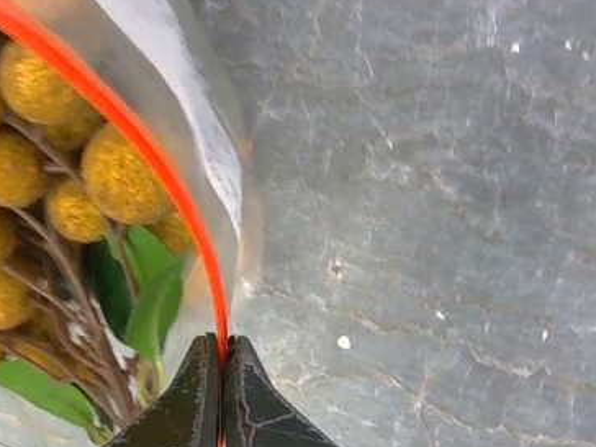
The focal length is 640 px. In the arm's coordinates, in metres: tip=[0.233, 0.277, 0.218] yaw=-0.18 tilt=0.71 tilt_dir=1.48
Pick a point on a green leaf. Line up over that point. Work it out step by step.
Green leaf: at (61, 400)
Spot straight below the gripper: (252, 234)
Offset right in the image ≈ -0.056 m
Offset up in the image ≈ -0.034 m
Image right, in the arm's axes = (cos(yaw), sin(yaw)) = (cos(-0.18), sin(-0.18)) = (0.984, -0.179)
Image up, in the arm's axes = (-sin(yaw), cos(yaw)) = (0.179, 0.984)
Move = offset right * image right + offset up * image up = -0.056 * (0.984, -0.179) + (-0.034) * (0.179, 0.984) = (-0.061, -0.023) m
Goal = tip + move = (0.233, 0.277) + (-0.061, -0.023) = (0.172, 0.254) m
Distance to move = sqrt((-0.061)^2 + (-0.023)^2) = 0.065 m
Already lined up (within 0.02 m)? 0.065 >= 0.02, so no
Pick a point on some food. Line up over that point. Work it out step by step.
Food: at (123, 187)
Spot straight below the gripper: (252, 234)
Offset right in the image ≈ -0.027 m
Offset up in the image ≈ 0.036 m
Image right, in the arm's axes = (cos(yaw), sin(yaw)) = (cos(-0.18), sin(-0.18)) = (0.984, -0.179)
Image up, in the arm's axes = (-sin(yaw), cos(yaw)) = (0.179, 0.984)
Move = offset right * image right + offset up * image up = -0.027 * (0.984, -0.179) + 0.036 * (0.179, 0.984) = (-0.020, 0.040) m
Goal = tip + move = (0.233, 0.277) + (-0.020, 0.040) = (0.213, 0.317) m
Distance to move = sqrt((-0.020)^2 + 0.040^2) = 0.045 m
Already lined up (within 0.02 m)? 0.045 >= 0.02, so no
